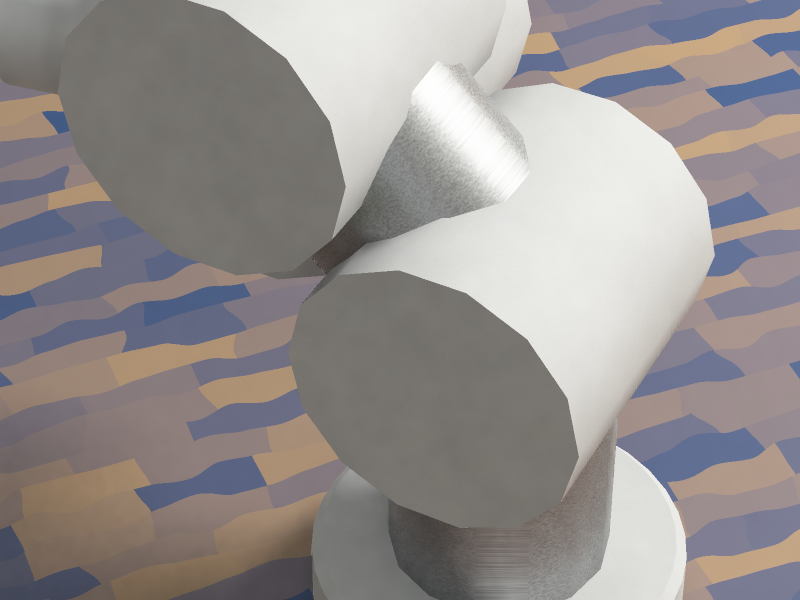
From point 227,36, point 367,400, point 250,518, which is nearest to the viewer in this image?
point 227,36

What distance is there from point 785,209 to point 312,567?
329mm

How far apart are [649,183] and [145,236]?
350 millimetres

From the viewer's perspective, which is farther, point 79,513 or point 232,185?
point 79,513

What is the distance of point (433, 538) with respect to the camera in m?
0.90

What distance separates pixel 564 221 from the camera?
0.83 meters

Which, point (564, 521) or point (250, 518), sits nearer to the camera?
point (564, 521)

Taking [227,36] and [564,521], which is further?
[564,521]

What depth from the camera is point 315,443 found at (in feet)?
3.40

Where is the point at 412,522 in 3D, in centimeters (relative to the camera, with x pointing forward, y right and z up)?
(90.7, 0.5, -8.2)

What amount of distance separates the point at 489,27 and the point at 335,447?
6.16 inches

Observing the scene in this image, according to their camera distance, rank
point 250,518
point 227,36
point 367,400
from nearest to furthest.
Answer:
point 227,36 < point 367,400 < point 250,518

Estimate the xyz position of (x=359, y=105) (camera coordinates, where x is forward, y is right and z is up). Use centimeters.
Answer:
(79.1, -1.3, 6.2)

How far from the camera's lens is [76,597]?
968mm

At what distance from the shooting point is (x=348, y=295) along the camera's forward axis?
819 millimetres

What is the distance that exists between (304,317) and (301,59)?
0.10m

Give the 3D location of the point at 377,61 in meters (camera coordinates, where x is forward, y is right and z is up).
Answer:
(0.799, -0.007, 0.077)

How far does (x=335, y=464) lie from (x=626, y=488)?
130mm

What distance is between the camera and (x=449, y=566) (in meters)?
0.91

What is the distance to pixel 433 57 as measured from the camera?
2.720 feet

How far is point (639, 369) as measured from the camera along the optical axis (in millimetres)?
849

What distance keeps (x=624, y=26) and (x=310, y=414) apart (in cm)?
47.0

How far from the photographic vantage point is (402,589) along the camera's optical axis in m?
0.92
